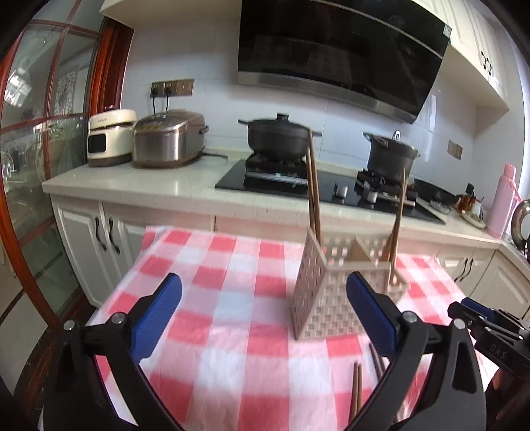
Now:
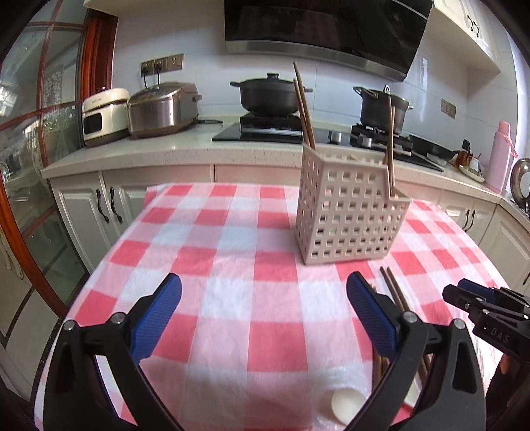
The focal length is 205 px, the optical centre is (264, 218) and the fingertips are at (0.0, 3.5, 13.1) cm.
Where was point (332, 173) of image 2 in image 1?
[333, 274]
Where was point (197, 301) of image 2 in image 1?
[193, 371]
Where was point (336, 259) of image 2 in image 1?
[327, 336]
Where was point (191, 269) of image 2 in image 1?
[188, 337]
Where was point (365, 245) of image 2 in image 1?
[356, 325]
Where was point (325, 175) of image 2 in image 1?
[326, 278]
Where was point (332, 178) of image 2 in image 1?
[333, 280]
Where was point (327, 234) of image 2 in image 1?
[321, 320]
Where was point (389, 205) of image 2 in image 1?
[386, 293]
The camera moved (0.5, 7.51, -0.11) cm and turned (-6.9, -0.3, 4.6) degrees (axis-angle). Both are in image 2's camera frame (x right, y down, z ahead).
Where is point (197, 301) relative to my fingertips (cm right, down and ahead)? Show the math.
Same point in image 1: (193, 371)
Lens distortion: too large to triangulate
Depth by eye ≈ 21.3 cm
Right of the camera ≈ -7.7 cm
Down from the camera ≈ 9.5 cm
From the fingertips = (right, down, depth) - fingertips = (-7.7, 9.5, 21.3) - (0.0, 3.5, 13.1) = (-7.7, 6.0, 8.2) cm
Between the fingers? no
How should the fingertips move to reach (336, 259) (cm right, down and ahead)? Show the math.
Same point in image 1: (327, 336)
Lens distortion: too large to triangulate
Depth by eye ≈ 26.9 cm
Right of the camera ≈ 10.0 cm
Down from the camera ≈ 5.7 cm
From the fingertips = (right, down, depth) - fingertips = (10.0, 5.7, 26.9) - (0.0, 3.5, 13.1) = (10.0, 2.2, 13.8) cm
Between the fingers? no
